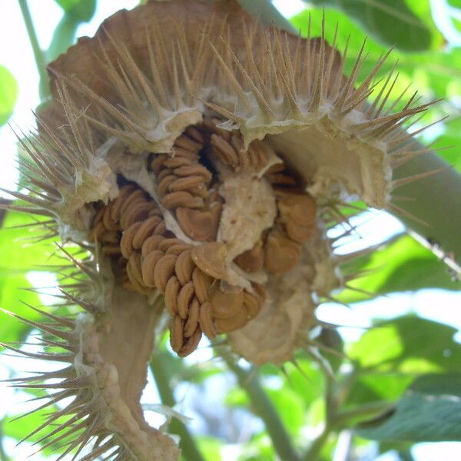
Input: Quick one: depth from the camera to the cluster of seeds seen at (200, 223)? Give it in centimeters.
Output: Depth: 10.6 centimeters.
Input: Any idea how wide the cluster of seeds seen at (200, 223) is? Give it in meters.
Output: Just about 0.022 meters.
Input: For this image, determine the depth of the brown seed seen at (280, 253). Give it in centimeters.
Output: The brown seed seen at (280, 253) sits about 11.1 centimeters away.
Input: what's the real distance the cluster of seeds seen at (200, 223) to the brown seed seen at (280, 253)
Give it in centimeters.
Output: Around 1.0 centimeters.
